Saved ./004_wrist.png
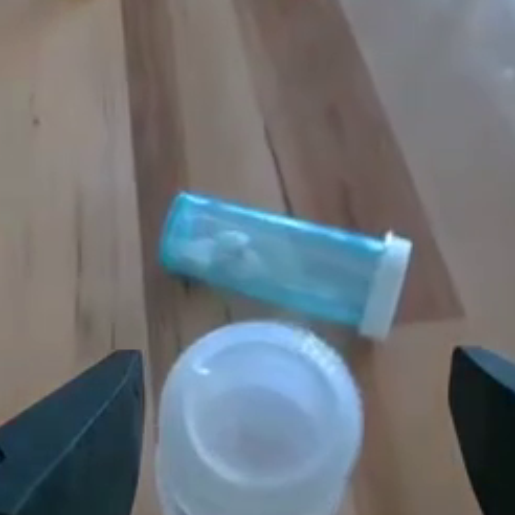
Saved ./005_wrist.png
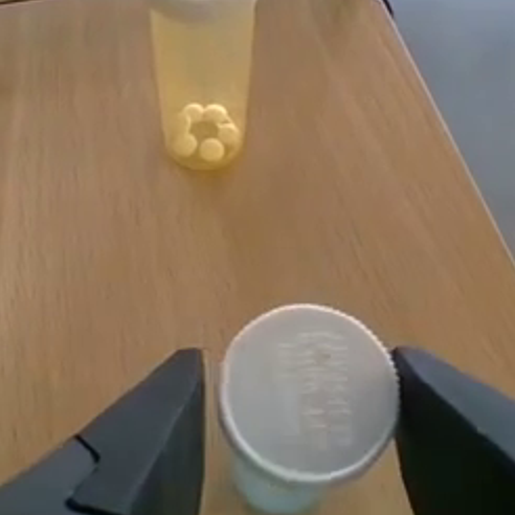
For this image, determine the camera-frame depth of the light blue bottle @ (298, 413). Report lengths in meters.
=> 0.093 m
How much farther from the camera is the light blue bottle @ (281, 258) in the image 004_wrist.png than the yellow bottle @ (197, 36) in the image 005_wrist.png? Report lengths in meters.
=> 0.029 m
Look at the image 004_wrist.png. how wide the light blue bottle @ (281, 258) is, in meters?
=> 0.023 m
